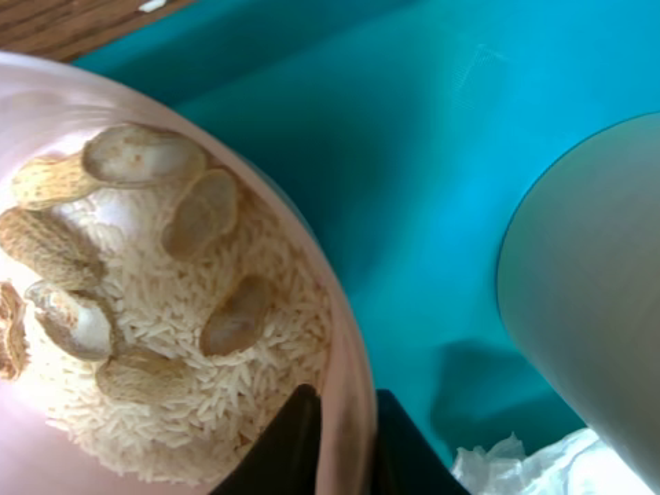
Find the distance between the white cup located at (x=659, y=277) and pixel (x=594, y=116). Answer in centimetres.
Just about 5.1 cm.
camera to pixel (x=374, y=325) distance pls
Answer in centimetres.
Roughly 12.2 cm.
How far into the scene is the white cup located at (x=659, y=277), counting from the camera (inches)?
I'd estimate 2.6 in.
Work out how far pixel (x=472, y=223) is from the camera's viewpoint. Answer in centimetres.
I'd say 11.1 cm.
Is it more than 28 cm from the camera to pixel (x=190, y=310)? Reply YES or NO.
NO
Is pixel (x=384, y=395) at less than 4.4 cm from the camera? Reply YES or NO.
NO
